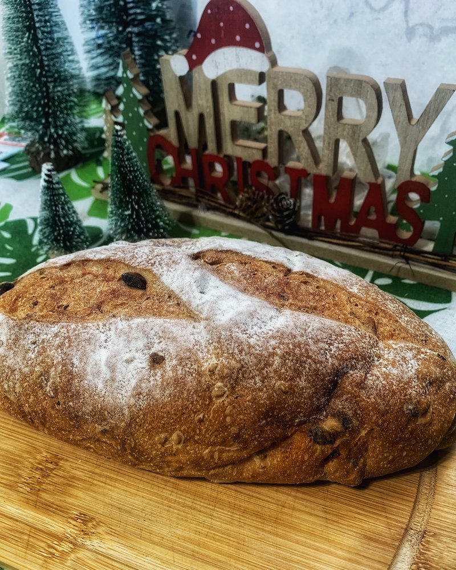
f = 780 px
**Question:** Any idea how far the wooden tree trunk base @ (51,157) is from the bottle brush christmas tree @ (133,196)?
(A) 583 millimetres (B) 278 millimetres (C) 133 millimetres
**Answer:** (C)

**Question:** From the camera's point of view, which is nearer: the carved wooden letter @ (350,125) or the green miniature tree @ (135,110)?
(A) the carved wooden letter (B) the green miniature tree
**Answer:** (A)

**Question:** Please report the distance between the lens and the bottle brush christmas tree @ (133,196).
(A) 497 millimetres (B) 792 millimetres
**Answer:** (A)

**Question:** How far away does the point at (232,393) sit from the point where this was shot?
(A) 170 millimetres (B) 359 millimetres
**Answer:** (B)

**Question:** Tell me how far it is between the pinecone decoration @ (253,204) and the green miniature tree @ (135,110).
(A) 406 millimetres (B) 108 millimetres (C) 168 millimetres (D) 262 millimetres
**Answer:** (B)

